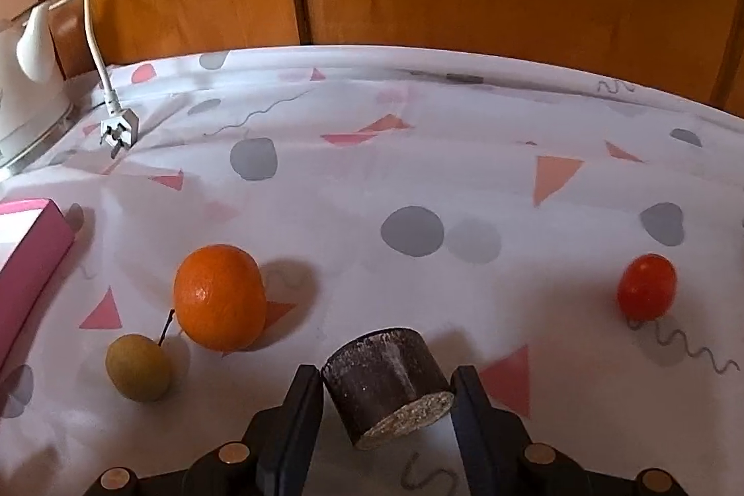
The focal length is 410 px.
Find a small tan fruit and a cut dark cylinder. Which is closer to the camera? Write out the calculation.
Small tan fruit: pixel (138, 368), depth ≈ 12.7 cm
Cut dark cylinder: pixel (385, 383), depth ≈ 10.6 cm
Compare the depths: 10.6 < 12.7
Closer: cut dark cylinder
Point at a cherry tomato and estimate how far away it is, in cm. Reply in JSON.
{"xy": [649, 278], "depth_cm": 14.7}
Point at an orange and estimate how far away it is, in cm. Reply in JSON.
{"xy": [219, 293], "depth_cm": 13.4}
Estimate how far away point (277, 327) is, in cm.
16.2
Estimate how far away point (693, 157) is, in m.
0.234
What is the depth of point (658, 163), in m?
0.232
